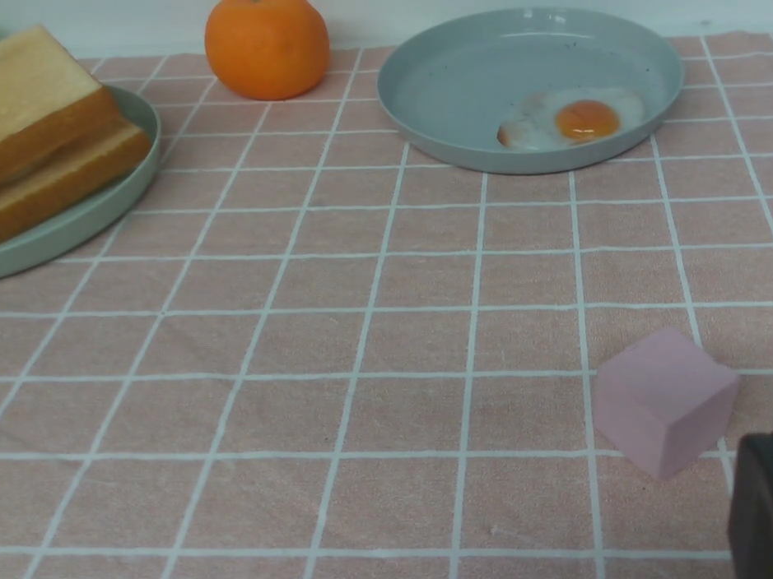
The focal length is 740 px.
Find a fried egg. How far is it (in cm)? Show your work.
Position in the image: (563, 118)
Opposite edges: (499, 127), (643, 107)
Size in the image = sqrt((643 - 499)^2 + (127 - 107)^2) = 145 px
Physical size ≈ 8.6 cm
Depth = focal length * physical size / size in the image = 740 * 8.6 / 145 = 43.9 cm
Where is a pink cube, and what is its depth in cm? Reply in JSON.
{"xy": [666, 389], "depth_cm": 24.5}
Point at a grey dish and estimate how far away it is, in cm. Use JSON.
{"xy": [494, 56], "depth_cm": 50.9}
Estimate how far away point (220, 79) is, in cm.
48.7
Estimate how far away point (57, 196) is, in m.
0.394
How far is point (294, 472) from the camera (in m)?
0.276
